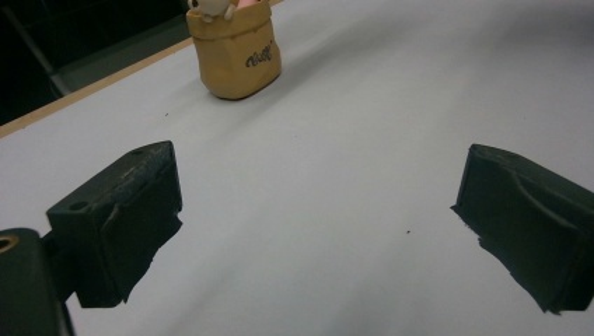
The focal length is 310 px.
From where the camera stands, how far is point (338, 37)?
381 mm

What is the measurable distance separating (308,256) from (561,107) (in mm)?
215

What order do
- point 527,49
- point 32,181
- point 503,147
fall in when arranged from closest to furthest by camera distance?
1. point 503,147
2. point 32,181
3. point 527,49

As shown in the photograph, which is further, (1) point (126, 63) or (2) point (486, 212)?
(1) point (126, 63)

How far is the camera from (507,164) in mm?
74

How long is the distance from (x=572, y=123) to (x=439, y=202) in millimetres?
120

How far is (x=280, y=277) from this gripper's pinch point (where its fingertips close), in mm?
71

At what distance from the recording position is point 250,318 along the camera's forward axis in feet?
0.466

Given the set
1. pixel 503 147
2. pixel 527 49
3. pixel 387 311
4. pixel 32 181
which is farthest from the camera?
pixel 527 49

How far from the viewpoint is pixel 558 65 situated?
10.26 inches

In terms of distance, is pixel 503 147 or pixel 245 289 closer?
pixel 245 289

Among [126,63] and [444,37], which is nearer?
[444,37]

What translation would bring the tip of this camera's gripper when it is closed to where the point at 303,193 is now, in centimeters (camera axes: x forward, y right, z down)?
(8.4, -0.6, 1.4)

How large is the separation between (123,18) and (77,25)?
0.212m

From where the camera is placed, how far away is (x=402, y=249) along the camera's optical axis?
0.156 metres

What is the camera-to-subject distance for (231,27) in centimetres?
25.7

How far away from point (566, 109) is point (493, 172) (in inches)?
8.09

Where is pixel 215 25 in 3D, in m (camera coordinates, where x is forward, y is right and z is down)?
(0.254, -0.069, -0.120)

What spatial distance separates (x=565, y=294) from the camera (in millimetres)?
62

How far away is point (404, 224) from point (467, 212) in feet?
0.270

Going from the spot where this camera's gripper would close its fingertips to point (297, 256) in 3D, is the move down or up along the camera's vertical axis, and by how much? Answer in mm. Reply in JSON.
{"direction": "down", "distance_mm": 45}

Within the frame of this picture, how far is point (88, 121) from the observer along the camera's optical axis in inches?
12.62

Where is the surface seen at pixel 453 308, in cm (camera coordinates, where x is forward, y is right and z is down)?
(13.2, 6.8, 6.1)

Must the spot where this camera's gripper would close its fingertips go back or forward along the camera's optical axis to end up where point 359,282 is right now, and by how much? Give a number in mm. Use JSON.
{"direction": "forward", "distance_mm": 35}

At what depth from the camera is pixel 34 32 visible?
1240mm

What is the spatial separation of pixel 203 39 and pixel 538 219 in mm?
272

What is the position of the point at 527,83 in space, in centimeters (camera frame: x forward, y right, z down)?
(24.8, 18.9, -7.0)
